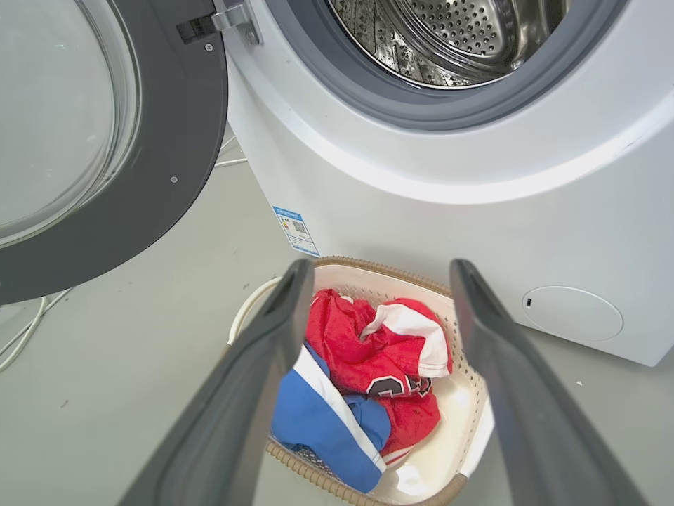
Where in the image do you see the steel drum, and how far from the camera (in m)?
(x=462, y=34), 0.604m
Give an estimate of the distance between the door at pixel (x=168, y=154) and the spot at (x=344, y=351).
Roughly 0.308m
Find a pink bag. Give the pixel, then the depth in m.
I'd need a view that shows the pink bag, and this one doesn't.
